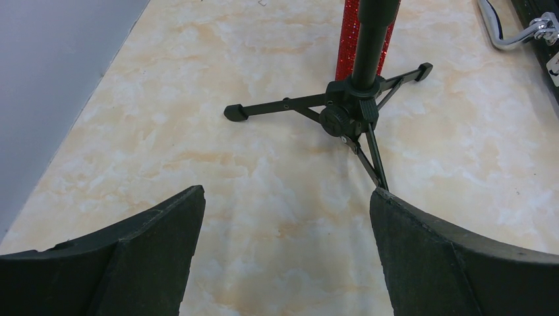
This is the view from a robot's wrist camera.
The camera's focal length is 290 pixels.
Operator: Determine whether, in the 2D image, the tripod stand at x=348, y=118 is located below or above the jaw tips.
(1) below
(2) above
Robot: 2
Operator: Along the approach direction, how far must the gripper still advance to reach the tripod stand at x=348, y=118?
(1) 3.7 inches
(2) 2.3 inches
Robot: 2
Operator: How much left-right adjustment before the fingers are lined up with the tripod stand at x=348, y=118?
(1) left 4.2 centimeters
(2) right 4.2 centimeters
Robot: 2
